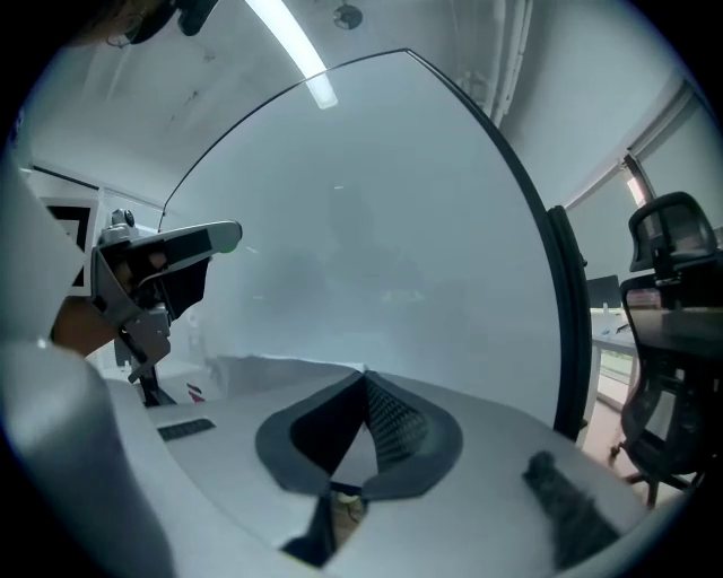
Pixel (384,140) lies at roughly 7 inches from the camera.
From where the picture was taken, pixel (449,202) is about 6 inches away.
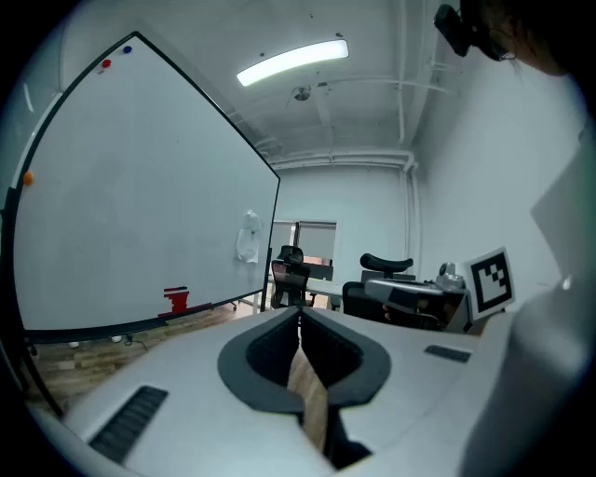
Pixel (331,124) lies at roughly 85 inches from the camera.
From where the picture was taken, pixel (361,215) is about 89 inches away.
